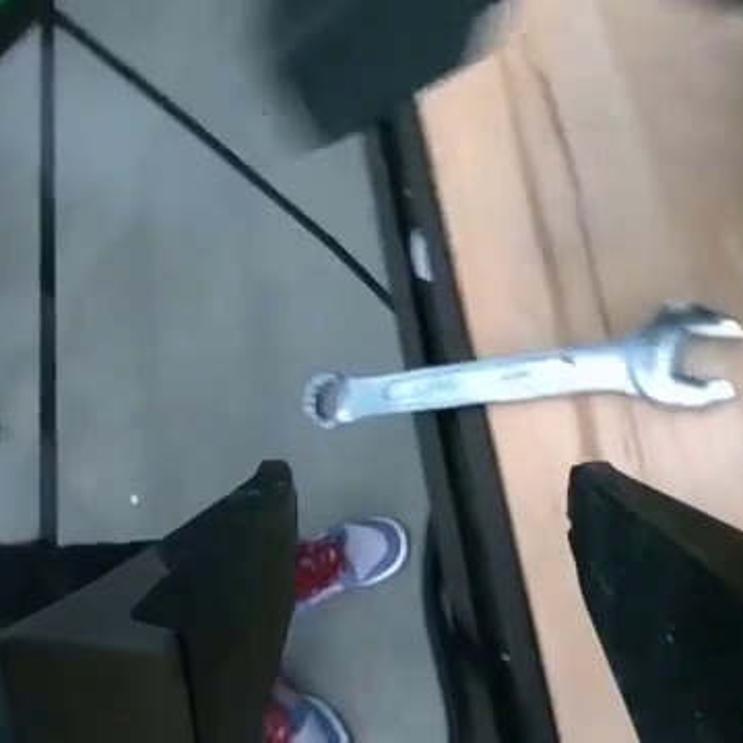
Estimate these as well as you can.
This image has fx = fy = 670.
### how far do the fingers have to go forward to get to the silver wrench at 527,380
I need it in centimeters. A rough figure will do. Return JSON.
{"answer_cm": 5}

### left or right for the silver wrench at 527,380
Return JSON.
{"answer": "right"}

